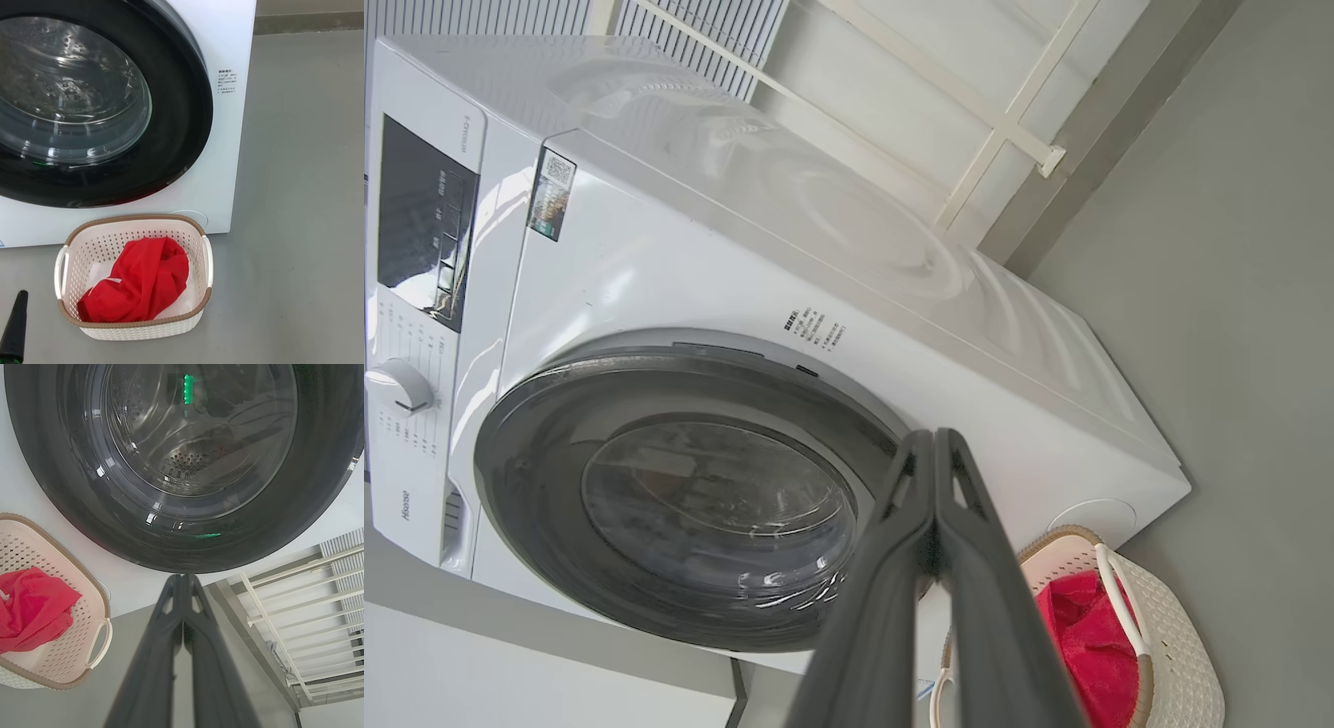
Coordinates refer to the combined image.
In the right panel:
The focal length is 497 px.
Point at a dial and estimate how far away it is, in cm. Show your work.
Pixel: (400, 387)
Edges: (385, 361), (411, 415)
Size in the image = √((411 - 385)² + (415 - 361)²) = 60 px
Real size ≈ 5.4 cm
Depth = focal length × real size / size in the image = 497 × 5.4 / 60 = 44.7 cm
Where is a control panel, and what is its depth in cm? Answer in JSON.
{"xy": [423, 224], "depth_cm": 38.2}
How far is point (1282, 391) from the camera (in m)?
0.507
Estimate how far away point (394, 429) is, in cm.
48.6
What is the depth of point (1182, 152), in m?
0.841
